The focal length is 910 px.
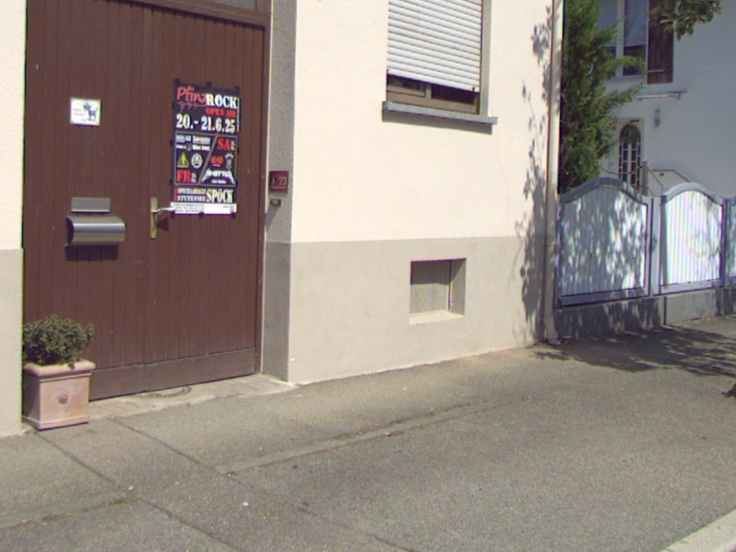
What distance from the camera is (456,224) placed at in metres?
8.01

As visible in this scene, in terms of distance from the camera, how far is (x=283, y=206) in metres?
6.52

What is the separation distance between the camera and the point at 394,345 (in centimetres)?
746

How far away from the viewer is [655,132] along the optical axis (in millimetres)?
20640

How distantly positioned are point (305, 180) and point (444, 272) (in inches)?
82.5

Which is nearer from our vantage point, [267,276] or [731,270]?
[267,276]

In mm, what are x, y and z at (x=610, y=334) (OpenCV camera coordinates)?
(2436, 561, 9941)

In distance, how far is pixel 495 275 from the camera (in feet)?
28.0

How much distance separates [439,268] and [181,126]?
9.81 ft

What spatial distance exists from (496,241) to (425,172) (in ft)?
4.01

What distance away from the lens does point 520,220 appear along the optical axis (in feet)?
28.9

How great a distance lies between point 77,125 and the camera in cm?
524

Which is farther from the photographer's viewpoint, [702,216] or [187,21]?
[702,216]

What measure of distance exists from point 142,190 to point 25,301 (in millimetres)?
1196

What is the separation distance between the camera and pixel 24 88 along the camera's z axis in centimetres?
494

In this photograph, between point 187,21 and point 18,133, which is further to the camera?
point 187,21

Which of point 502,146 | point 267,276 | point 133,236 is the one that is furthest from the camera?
point 502,146

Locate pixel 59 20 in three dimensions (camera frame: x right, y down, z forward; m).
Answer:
(-1.80, -1.44, 5.10)

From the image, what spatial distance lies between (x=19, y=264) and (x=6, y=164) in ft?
1.91

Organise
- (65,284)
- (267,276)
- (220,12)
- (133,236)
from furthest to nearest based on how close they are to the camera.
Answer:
(267,276), (220,12), (133,236), (65,284)

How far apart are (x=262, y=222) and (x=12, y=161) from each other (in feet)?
7.24

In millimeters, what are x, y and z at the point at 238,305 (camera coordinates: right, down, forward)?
(-916, 204, 6419)

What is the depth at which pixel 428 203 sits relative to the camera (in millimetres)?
7671
